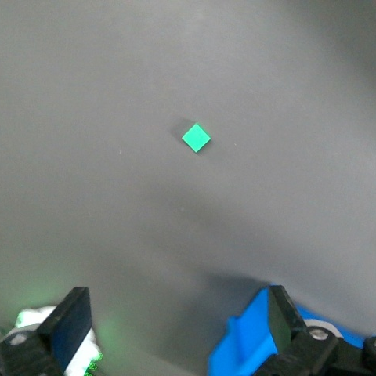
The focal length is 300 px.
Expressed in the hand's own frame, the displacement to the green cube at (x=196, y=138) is 6 millimetres to the right, 124 millimetres up and 395 millimetres forward.
